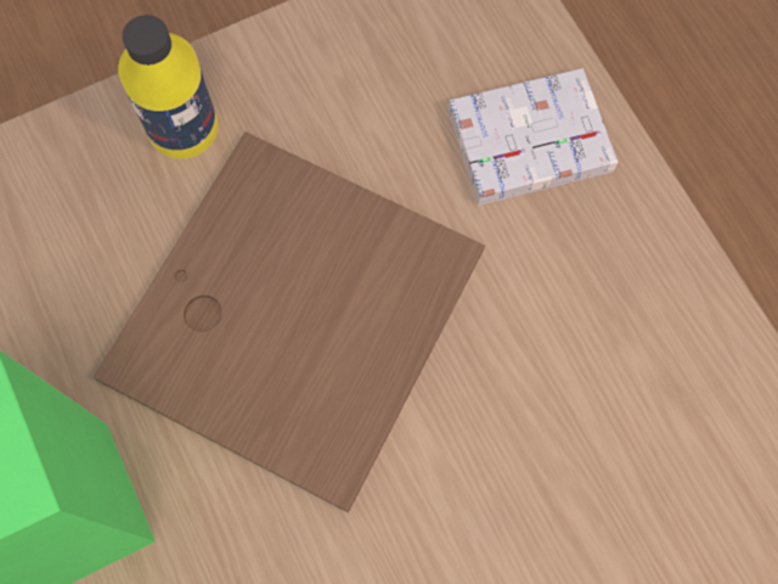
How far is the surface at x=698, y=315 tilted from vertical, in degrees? 90
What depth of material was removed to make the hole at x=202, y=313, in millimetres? 6
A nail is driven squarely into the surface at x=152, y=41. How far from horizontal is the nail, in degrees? 90
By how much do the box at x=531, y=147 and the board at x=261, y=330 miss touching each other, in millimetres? 30
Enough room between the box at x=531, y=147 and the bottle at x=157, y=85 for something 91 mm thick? yes
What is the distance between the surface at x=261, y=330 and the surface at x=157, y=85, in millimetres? 183
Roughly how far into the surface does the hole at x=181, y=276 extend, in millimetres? 3
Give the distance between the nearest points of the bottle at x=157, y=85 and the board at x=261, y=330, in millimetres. 21
